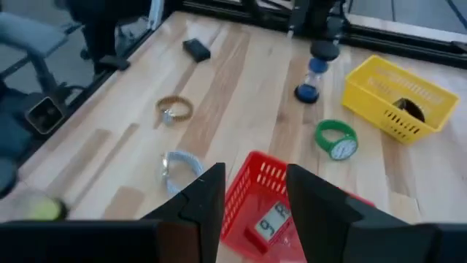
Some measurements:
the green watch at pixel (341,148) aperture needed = 6.9 centimetres
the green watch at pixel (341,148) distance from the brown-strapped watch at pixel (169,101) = 28.4 centimetres
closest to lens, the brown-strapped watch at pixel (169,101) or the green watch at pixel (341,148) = the green watch
